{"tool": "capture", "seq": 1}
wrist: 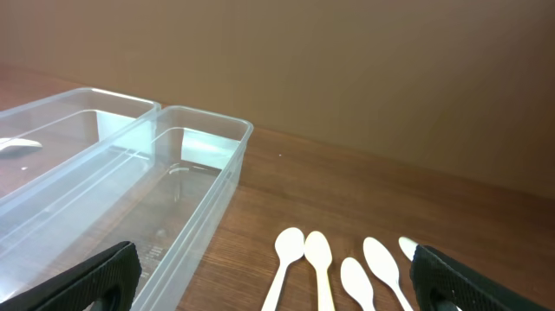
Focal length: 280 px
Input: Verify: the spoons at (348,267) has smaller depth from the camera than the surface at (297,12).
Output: Yes.
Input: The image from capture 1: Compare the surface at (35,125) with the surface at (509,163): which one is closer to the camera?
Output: The surface at (35,125).
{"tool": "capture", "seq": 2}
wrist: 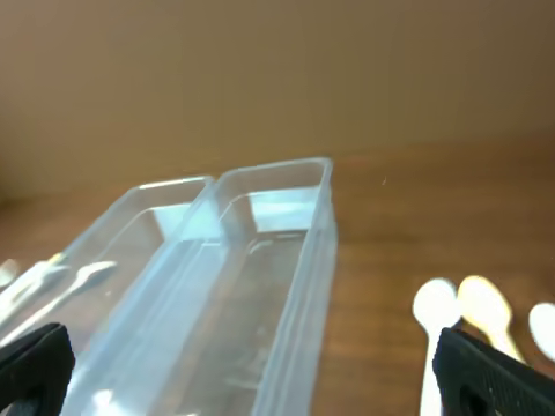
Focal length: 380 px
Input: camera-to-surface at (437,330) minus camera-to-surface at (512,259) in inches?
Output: -1.9 inches.
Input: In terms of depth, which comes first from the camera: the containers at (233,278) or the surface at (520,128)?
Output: The containers at (233,278).
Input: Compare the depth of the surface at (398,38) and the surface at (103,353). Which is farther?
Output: The surface at (398,38).
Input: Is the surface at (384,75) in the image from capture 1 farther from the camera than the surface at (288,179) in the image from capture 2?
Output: Yes.
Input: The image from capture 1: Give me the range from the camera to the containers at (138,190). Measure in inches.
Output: 15.0 inches.
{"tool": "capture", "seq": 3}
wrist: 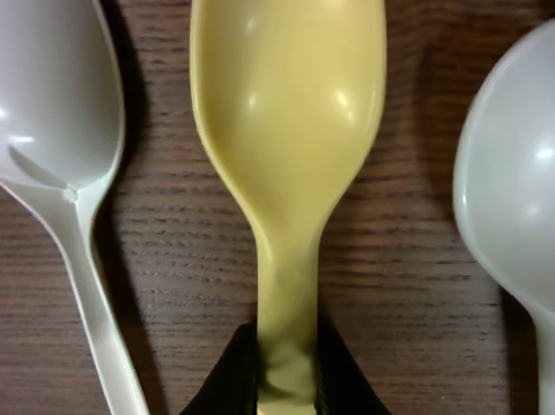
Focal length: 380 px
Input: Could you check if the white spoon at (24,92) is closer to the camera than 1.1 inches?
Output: No.
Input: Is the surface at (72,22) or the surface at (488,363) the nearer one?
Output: The surface at (72,22).
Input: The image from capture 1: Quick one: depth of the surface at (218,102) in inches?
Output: 25.2 inches.
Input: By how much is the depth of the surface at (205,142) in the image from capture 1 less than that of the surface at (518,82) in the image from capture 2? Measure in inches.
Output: 3.1 inches.
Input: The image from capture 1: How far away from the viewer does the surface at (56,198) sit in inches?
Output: 10.8 inches.
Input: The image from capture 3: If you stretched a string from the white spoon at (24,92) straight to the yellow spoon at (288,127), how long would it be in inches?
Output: 1.9 inches.
